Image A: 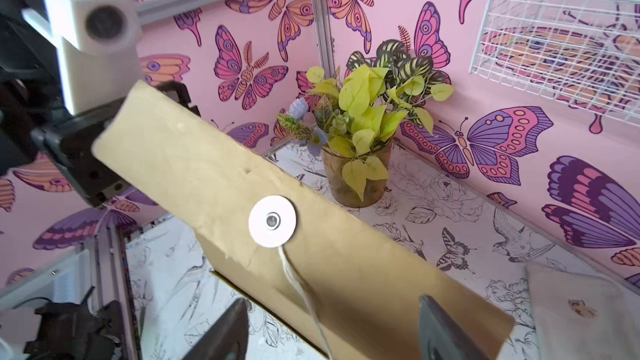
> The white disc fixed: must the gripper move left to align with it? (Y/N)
Y.
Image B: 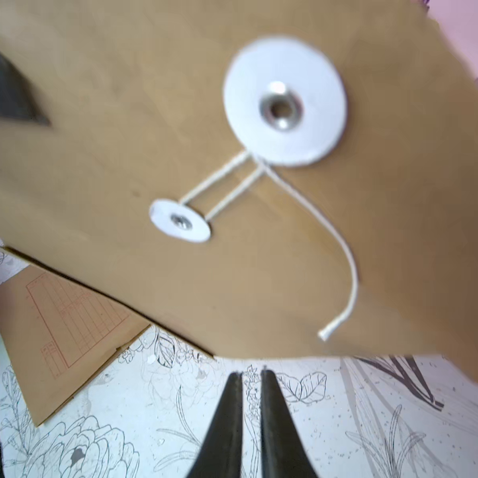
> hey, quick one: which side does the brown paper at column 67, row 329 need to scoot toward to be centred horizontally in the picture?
Right.
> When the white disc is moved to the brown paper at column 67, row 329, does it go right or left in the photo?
Left.
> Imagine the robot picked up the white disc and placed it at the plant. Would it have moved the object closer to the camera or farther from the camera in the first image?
Farther.
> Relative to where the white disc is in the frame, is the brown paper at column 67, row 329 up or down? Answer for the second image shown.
Down.
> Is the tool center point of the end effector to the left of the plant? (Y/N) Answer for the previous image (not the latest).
Y.
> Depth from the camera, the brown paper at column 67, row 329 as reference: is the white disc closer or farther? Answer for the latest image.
Closer.
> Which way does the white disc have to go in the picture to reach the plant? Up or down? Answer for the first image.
Up.
